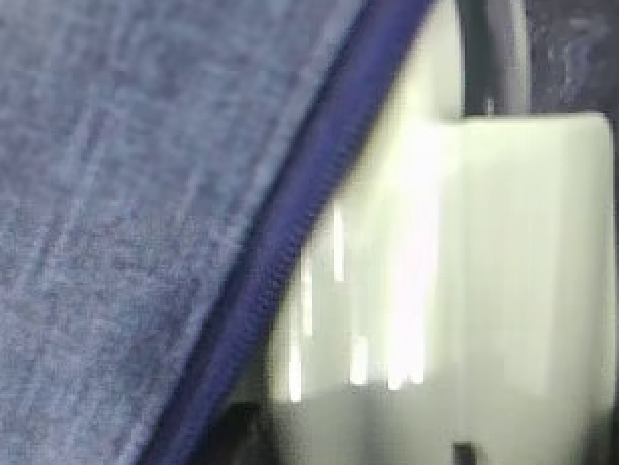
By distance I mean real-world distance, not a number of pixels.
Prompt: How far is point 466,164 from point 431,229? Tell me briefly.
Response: Best guess: 0.007 m.

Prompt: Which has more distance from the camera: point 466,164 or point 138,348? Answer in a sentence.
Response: That's point 138,348.

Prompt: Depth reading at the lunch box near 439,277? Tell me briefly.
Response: Depth: 0.092 m.

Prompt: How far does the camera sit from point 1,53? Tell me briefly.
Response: 0.112 m or so.

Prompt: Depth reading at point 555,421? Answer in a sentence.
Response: That's 0.095 m.

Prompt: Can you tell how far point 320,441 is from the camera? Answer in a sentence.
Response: I'd say 0.102 m.

